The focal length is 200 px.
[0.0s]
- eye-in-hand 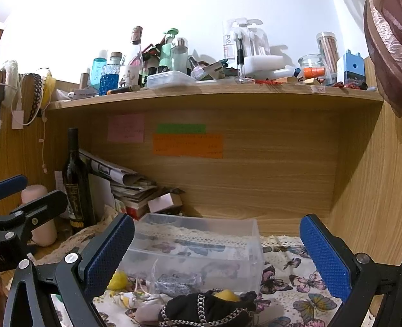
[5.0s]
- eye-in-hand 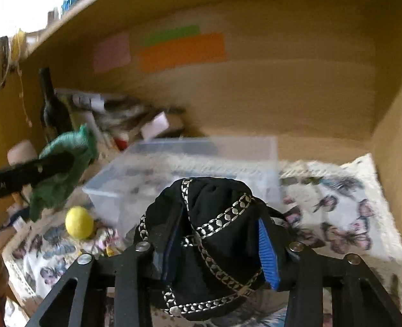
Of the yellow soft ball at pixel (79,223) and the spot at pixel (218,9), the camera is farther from the spot at pixel (218,9).
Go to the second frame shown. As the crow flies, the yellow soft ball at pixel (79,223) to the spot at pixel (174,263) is 24.2 cm.
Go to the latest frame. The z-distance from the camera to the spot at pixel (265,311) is 14.0 cm.
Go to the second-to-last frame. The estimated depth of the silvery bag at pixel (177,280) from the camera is 25.8 cm.
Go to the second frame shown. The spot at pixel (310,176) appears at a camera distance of 29.4 cm.
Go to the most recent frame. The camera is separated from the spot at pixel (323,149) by 36.7 cm.
